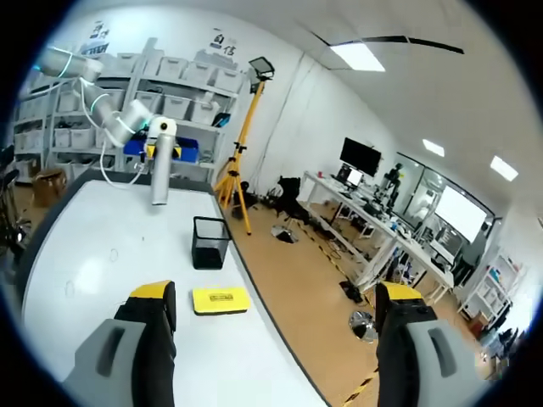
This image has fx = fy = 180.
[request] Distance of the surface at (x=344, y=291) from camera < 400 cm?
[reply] Yep.
